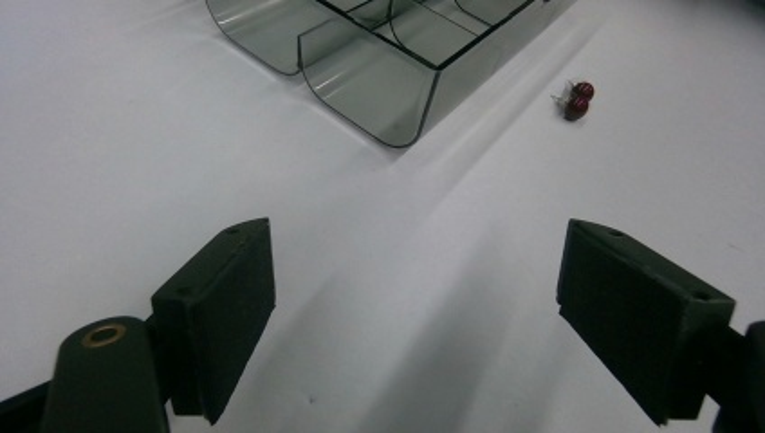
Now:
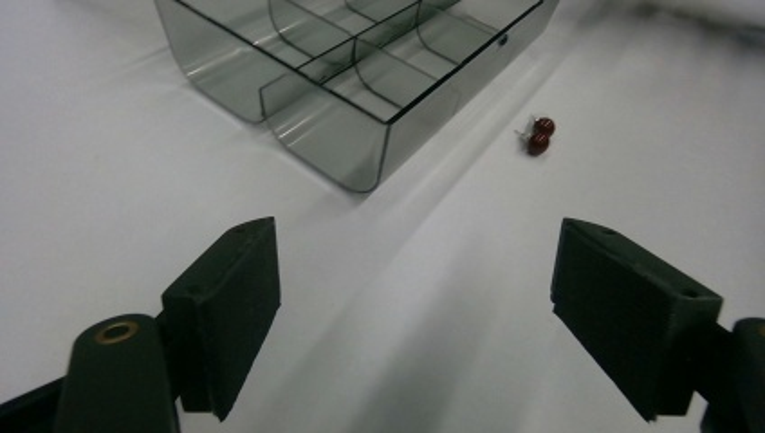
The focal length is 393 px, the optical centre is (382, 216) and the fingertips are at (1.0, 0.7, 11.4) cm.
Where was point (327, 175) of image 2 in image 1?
[363, 130]
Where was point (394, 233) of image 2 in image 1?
[431, 189]
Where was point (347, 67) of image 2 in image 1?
[383, 22]
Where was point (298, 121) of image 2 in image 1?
[337, 73]
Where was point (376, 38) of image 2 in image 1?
out of view
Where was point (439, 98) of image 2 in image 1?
[481, 53]
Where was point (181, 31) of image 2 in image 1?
out of view
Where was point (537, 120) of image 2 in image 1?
[575, 84]
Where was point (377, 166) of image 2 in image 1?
[420, 118]
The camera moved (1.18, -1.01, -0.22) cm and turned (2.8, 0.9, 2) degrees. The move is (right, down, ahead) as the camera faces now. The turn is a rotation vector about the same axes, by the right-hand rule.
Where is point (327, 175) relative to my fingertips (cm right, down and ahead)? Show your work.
Same point in image 1: (363, 130)
Lens distortion: small
With the camera's turn undone = (363, 130) rotated by (-2.8, -0.9, -2) degrees = (354, 151)
Disparity in x = 354 - 327 = 27 px
Pixels from centre = 354 - 382 = -28 px
Depth = (focal length × move right - pixels from centre × move ahead) / disparity = (393 × 1.18 - (-28) × (-0.22)) / 27 = (463.74 - 6.16) / 27 = 457.58 / 27 = 16.9 cm
Right of the camera = (x - centre x) × depth / focal length = (327 - 382) × 16.9 / 393 = -2.4 cm
Down from the camera = (y - centre y) × depth / focal length = (175 - 216) × 16.9 / 393 = -1.8 cm
From the fingertips = (right, down, depth) - fingertips = (-2.4, -1.8, 16.9) - (1.0, 0.7, 11.4) = (-3.4, -2.5, 5.5) cm
Between the fingers? no
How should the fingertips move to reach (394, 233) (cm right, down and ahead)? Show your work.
Same point in image 1: (431, 189)
Lens distortion: small
With the camera's turn undone = (431, 189) rotated by (-2.8, -0.9, -2) degrees = (424, 207)
Disparity in x = 424 - 394 = 30 px
Pixels from centre = 424 - 382 = 42 px
Depth = (focal length × move right - pixels from centre × move ahead) / disparity = (393 × 1.18 - 42 × (-0.22)) / 30 = (463.74 - (-9.24)) / 30 = 472.98 / 30 = 15.8 cm
Right of the camera = (x - centre x) × depth / focal length = (394 - 382) × 15.8 / 393 = 0.5 cm
Down from the camera = (y - centre y) × depth / focal length = (233 - 216) × 15.8 / 393 = 0.7 cm
From the fingertips = (right, down, depth) - fingertips = (0.5, 0.7, 15.8) - (1.0, 0.7, 11.4) = (-0.5, 0.0, 4.4) cm
Between the fingers? no
